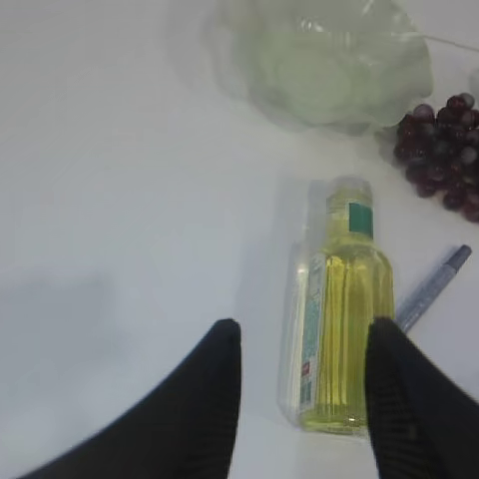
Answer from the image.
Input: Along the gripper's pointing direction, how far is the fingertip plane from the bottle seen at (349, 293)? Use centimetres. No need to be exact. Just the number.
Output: 21
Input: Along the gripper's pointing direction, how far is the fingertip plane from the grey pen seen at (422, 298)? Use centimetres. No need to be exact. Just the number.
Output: 28
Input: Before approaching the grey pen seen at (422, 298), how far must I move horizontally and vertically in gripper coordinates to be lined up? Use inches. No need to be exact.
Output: right by 4; down by 6
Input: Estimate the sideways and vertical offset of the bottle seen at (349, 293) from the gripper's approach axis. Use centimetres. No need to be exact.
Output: right by 4; down by 10
